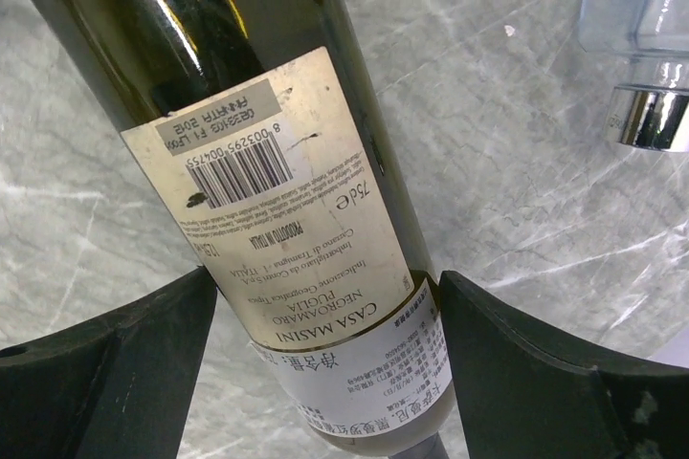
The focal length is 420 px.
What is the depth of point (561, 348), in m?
0.080
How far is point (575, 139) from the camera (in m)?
0.211
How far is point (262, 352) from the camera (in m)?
0.134
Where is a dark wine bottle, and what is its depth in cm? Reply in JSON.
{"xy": [228, 80], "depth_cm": 9.1}
